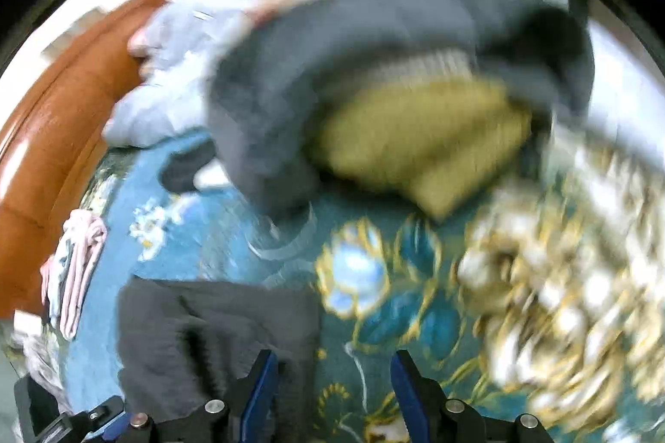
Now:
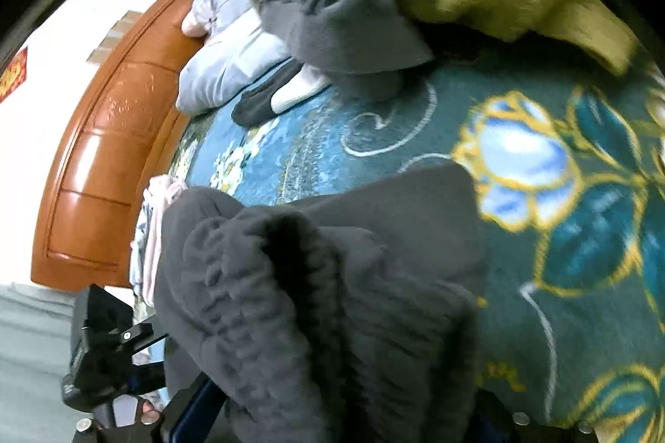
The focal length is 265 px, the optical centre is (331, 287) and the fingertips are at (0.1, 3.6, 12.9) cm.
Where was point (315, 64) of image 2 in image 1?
[239, 186]
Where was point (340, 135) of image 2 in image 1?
[246, 232]
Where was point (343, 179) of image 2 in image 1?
[245, 268]
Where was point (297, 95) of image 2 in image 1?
[216, 183]
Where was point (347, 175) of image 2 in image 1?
[248, 266]
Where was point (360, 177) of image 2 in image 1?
[256, 269]
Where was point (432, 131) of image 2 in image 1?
[306, 243]
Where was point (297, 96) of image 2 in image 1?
[216, 183]
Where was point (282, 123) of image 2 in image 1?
[201, 202]
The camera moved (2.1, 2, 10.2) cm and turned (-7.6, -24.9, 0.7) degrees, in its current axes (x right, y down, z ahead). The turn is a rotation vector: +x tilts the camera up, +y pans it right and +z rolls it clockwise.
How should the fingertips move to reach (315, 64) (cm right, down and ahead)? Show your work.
Same point in image 1: (239, 186)
Lens distortion: too large to triangulate
Depth ≈ 12.2 cm
Right of the camera ≈ -1.0 cm
Down from the camera ≈ -14.0 cm
From the fingertips = (right, down, depth) - fingertips = (-1.0, -14.0, 12.2) - (0.1, 3.6, 12.9) = (-1.1, -17.6, -0.7) cm
Between the fingers? no
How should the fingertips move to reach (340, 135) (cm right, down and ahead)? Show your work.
Same point in image 1: (246, 232)
Lens distortion: too large to triangulate
Depth ≈ 18.4 cm
Right of the camera ≈ 0.7 cm
Down from the camera ≈ -12.0 cm
From the fingertips = (right, down, depth) - fingertips = (0.7, -12.0, 18.4) - (0.1, 3.6, 12.9) = (0.6, -15.6, 5.5) cm
Between the fingers? no
